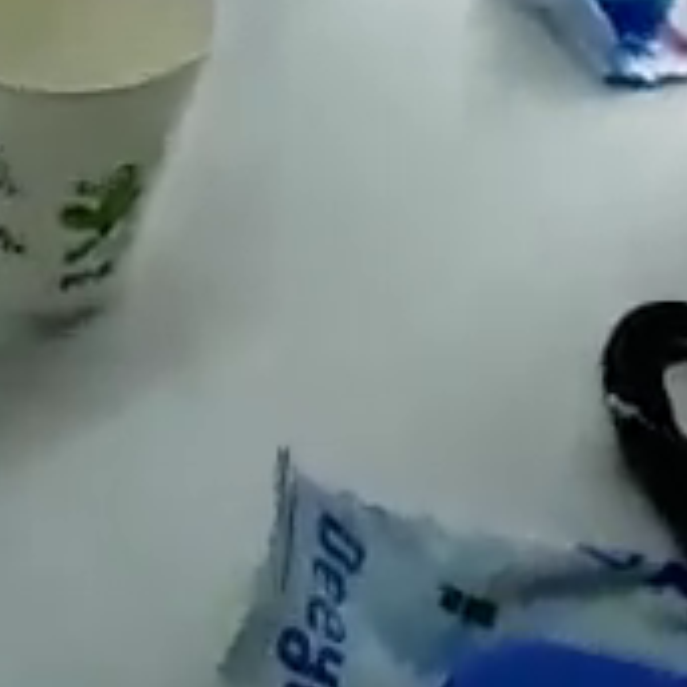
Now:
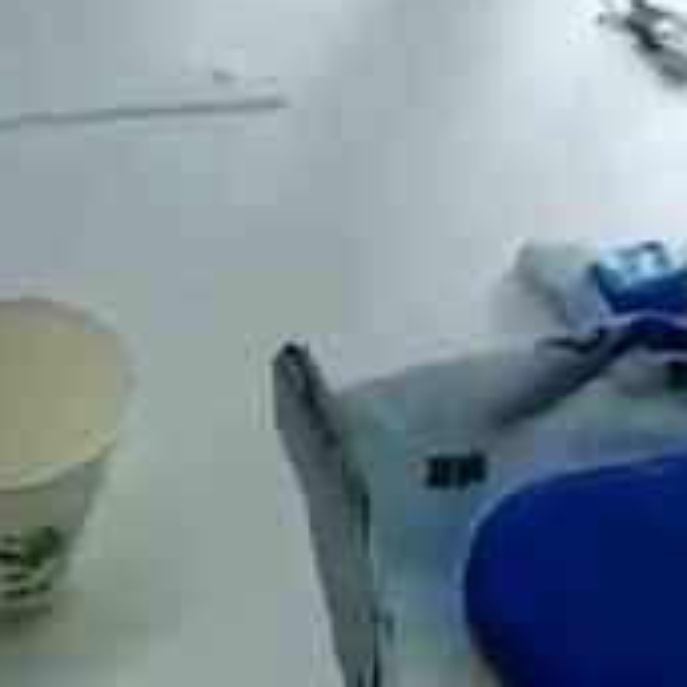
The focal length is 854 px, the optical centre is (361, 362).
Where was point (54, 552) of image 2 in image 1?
[124, 213]
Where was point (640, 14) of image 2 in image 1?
out of view
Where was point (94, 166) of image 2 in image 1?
out of view
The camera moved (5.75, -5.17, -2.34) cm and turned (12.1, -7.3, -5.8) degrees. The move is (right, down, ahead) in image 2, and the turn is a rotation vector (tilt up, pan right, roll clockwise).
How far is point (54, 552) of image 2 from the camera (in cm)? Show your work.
In image 1: (124, 213)
Lens distortion: too large to triangulate
Estimated depth ~ 22.8 cm
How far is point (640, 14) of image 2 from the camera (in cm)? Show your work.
In image 1: out of view, so can't triangulate
Estimated depth ~ 112.7 cm
